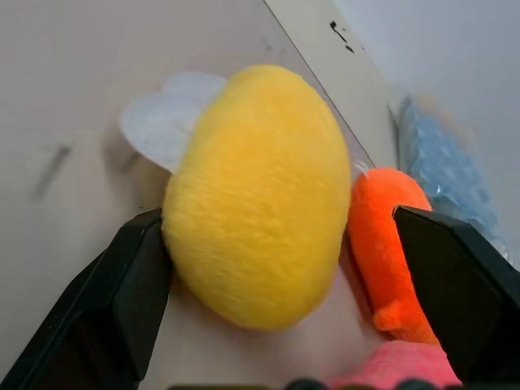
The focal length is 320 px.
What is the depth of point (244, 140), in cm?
8.5
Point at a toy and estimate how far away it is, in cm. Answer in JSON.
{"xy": [256, 196], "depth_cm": 8.2}
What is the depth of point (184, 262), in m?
0.081
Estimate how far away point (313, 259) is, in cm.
8.9
